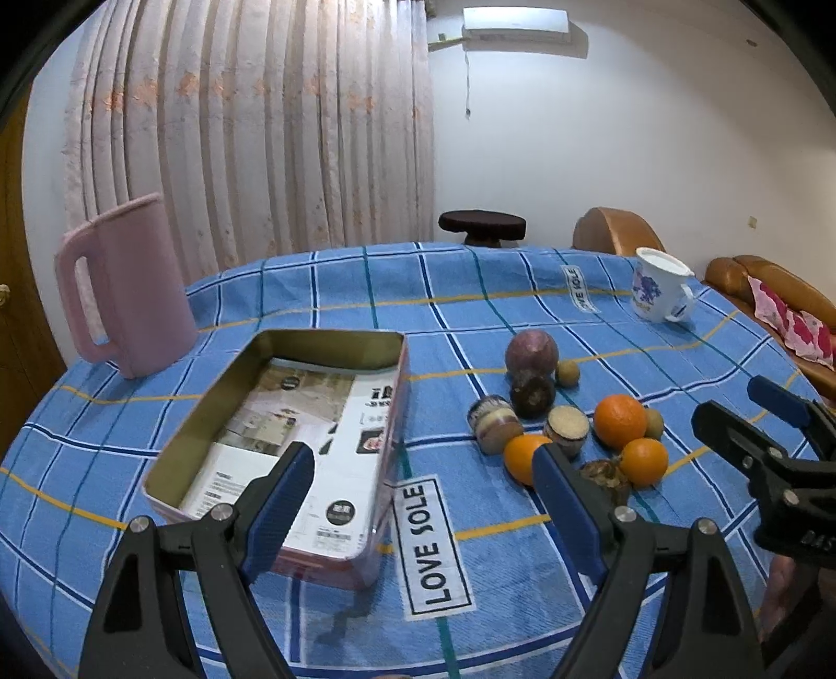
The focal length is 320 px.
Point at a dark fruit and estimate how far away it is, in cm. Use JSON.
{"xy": [532, 390], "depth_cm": 24.6}
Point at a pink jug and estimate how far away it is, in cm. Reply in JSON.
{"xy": [163, 326], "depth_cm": 30.1}
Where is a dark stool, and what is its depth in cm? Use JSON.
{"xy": [486, 227], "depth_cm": 198.1}
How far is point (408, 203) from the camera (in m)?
2.11
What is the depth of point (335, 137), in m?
1.24
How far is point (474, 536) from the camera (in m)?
0.17
